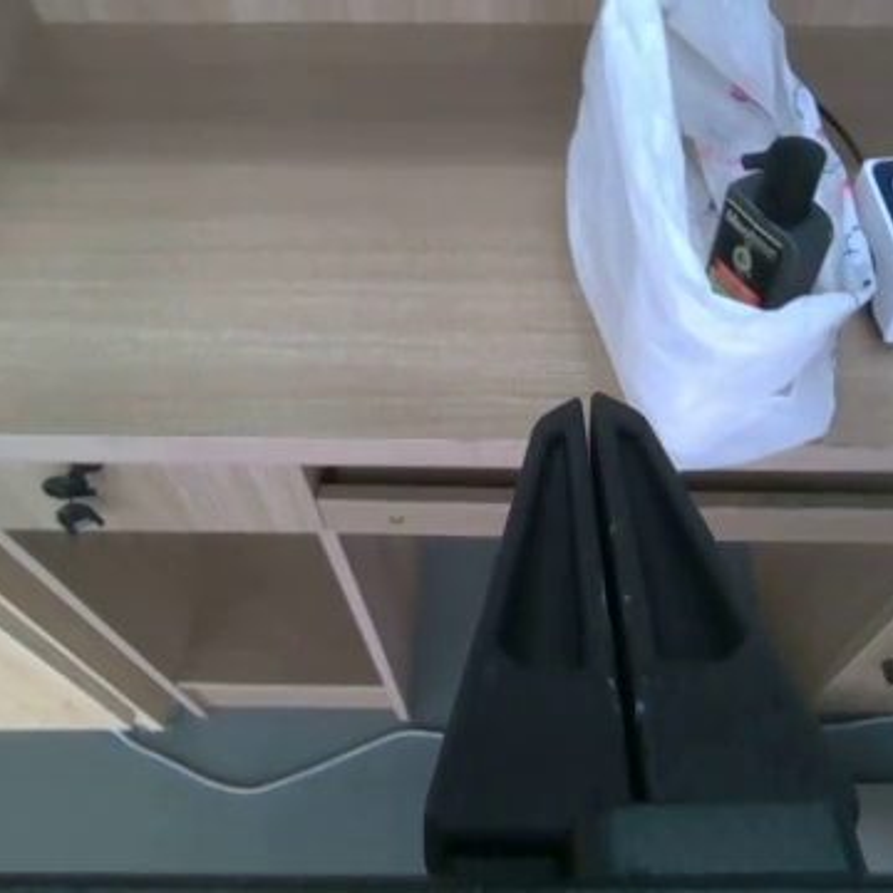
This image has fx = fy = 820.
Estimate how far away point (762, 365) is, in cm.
42.7
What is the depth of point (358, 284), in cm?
57.4
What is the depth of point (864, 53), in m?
0.743
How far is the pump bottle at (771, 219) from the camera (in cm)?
47.3
